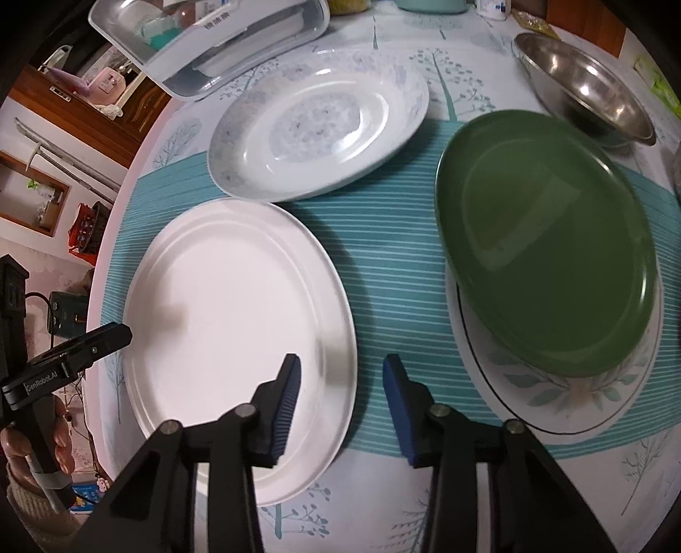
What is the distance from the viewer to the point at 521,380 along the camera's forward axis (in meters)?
0.113

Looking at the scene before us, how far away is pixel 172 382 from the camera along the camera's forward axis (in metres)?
0.177

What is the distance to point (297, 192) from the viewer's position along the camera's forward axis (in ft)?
0.480

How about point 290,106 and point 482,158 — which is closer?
point 482,158

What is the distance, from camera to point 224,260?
0.573 ft

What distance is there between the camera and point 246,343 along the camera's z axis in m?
0.160

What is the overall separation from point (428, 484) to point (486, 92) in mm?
295

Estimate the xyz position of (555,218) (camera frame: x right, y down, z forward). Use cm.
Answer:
(13.4, -4.7, 11.7)

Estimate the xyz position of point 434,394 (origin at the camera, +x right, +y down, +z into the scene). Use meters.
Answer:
(0.050, 0.055, 0.127)

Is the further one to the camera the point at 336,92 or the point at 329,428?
the point at 336,92

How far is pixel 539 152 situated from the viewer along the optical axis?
119 millimetres

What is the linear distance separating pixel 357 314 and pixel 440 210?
0.238 ft

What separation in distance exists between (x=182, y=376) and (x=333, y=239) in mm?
160

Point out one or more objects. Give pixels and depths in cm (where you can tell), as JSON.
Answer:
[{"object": "large steel bowl", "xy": [583, 85]}, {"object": "white dish rack", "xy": [213, 43]}, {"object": "green plate", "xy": [545, 238], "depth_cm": 11.8}, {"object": "leaf-patterned plate", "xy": [566, 396]}, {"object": "pale patterned plate", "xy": [319, 128], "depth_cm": 17.6}, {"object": "large plain white plate", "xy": [238, 332], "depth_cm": 16.3}]

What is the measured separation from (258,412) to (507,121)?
21.3 centimetres

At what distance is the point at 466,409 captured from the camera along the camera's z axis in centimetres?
11.9

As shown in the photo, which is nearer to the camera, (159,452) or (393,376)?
(159,452)

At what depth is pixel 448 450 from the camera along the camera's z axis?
0.058 m
